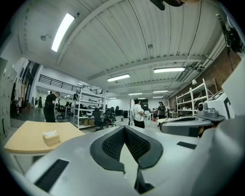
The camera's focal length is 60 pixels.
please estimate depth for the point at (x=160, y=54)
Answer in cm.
The camera is 149.0 cm from the point at (x=160, y=54).
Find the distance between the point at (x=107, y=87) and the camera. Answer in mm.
The camera is 4571 mm from the point at (x=107, y=87).
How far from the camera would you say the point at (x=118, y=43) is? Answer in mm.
I'd say 1279 mm.
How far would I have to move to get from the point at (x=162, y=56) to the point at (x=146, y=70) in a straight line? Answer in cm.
I get 99.4 cm.
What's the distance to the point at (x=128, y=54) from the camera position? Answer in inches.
About 65.0 in from the camera.
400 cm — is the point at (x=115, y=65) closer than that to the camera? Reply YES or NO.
YES.
